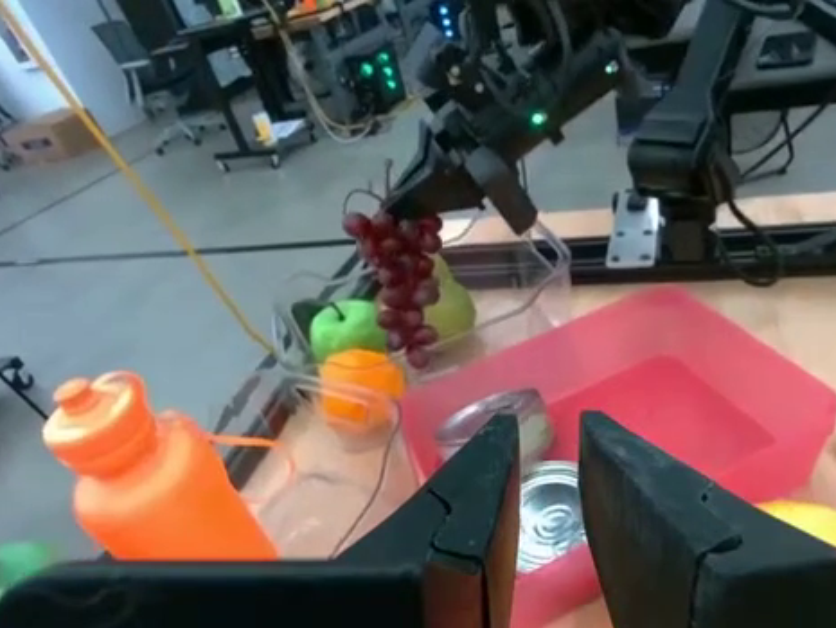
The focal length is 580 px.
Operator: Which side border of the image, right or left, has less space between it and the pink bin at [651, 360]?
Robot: Right.
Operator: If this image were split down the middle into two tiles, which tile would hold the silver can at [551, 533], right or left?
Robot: Right.
